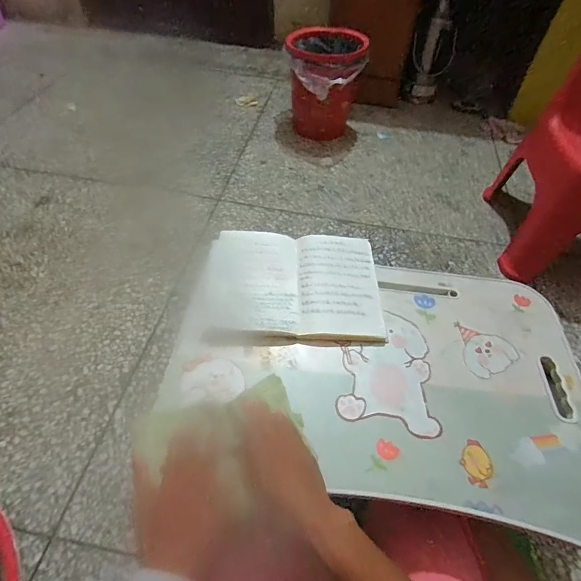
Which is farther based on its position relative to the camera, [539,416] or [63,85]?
[63,85]

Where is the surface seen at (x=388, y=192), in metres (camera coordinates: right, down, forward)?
(0.298, -0.298, 1.139)

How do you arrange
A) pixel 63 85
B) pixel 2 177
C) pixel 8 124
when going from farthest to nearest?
pixel 63 85 > pixel 8 124 > pixel 2 177

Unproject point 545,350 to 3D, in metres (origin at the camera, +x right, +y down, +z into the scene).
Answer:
(0.382, 0.090, 0.560)

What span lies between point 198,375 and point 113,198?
76.7cm

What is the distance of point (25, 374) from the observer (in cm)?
74.5

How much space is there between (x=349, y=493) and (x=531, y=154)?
3.128 feet

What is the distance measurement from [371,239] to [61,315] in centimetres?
78.4

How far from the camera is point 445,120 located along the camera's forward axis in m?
1.426

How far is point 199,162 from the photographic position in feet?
3.860

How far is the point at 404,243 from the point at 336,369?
1.987 ft

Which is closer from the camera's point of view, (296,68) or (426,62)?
(296,68)

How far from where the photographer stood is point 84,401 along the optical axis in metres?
0.723

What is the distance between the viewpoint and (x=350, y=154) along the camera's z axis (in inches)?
49.45

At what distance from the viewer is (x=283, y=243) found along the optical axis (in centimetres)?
65.7

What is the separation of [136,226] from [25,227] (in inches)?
10.98

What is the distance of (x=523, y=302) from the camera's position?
0.614 meters

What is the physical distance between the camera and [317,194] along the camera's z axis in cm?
112.9

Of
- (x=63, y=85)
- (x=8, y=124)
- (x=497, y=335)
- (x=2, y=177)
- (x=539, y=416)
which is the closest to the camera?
(x=539, y=416)

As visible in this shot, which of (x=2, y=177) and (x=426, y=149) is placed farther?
(x=426, y=149)

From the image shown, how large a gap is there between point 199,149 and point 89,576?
109.6cm

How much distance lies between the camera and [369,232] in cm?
104.5

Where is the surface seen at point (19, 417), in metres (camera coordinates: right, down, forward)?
(-0.503, 0.235, 0.694)
